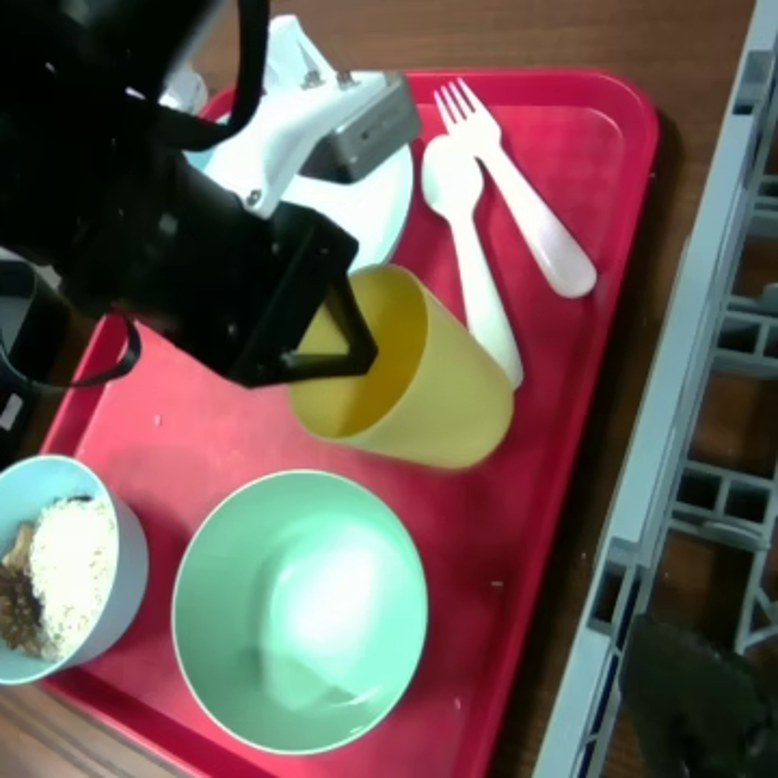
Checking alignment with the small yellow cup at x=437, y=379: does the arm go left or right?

Right.

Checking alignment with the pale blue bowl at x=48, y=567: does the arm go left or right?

Left.

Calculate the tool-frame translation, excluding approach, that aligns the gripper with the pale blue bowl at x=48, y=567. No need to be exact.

Left 14 centimetres, down 19 centimetres.

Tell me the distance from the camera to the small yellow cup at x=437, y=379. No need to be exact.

Roughly 27 centimetres.

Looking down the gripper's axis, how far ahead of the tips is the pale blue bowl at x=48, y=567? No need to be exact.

Roughly 25 centimetres.

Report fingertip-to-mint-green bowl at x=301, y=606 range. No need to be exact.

Roughly 26 centimetres.

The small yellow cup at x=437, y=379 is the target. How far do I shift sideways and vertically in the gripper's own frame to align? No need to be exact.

Right 6 centimetres, down 4 centimetres.

